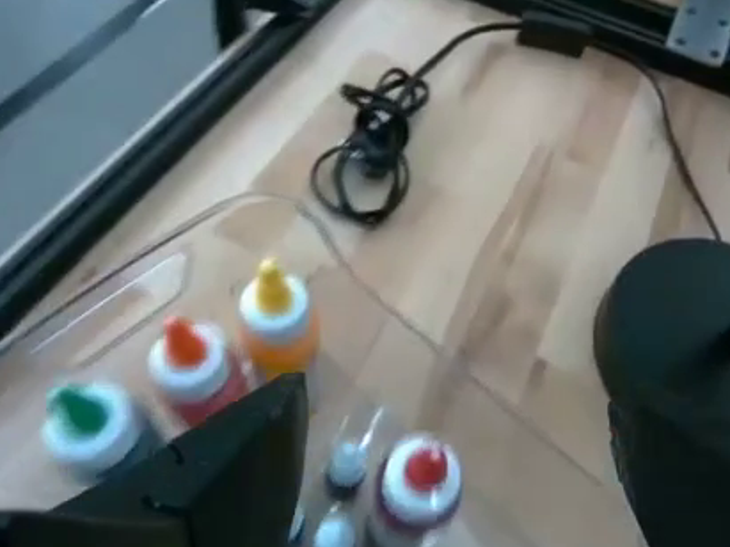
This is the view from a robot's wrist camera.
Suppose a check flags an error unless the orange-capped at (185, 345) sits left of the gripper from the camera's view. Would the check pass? yes
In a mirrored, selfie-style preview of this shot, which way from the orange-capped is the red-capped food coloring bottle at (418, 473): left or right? left
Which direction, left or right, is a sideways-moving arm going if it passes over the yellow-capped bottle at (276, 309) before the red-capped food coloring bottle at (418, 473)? right
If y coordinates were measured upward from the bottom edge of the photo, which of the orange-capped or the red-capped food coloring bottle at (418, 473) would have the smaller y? the red-capped food coloring bottle
